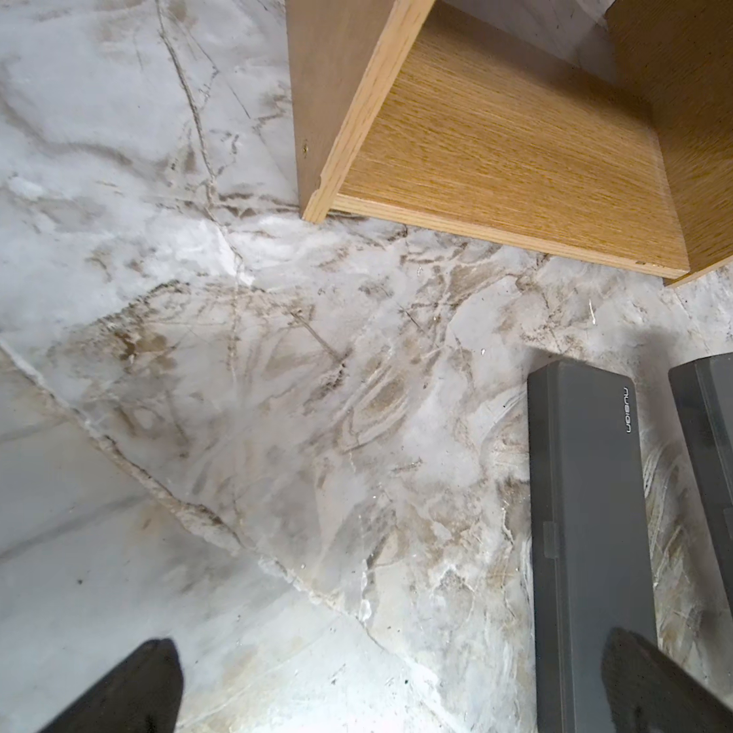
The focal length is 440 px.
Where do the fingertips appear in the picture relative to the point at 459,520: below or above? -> The fingertips appear below the point at 459,520 in the picture.
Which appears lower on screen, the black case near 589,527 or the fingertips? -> In the picture, the fingertips appear lower than the black case near 589,527.
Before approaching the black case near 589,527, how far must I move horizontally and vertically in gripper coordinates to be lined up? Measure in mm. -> Move the gripper 110 mm right and 78 mm down.
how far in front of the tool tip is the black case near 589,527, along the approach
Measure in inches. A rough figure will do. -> Still 5 in.
